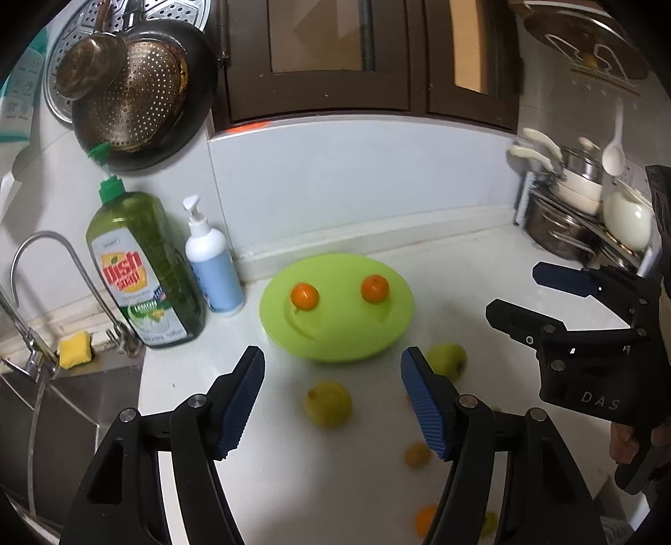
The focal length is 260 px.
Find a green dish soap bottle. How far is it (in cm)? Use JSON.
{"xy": [143, 269], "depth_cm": 24.3}
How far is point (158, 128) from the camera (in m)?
0.222
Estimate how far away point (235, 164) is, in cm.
32.9
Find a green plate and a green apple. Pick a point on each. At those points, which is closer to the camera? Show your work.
Green plate: at (346, 328), depth: about 34.7 cm
Green apple: at (448, 358), depth: about 25.2 cm
Depths: 25.2 < 34.7
Answer: green apple
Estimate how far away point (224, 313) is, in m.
0.366
